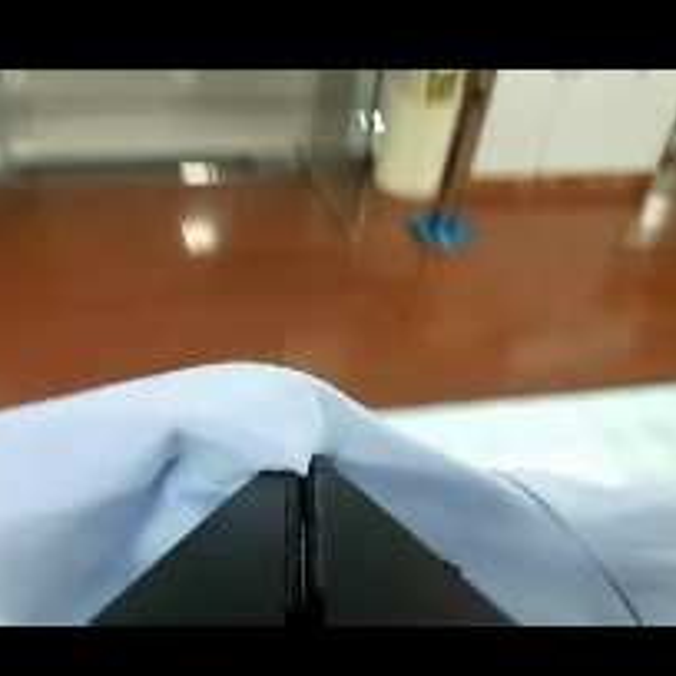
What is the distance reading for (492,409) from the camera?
999 mm

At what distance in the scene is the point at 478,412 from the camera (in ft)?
3.25

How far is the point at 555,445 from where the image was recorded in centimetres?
96.2

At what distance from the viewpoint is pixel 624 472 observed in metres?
0.95

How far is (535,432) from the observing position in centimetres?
97.7

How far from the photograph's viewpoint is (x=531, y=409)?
1009 mm

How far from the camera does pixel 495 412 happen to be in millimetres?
995

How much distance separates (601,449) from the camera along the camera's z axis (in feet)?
3.19

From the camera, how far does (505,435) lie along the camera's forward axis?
96.3 centimetres
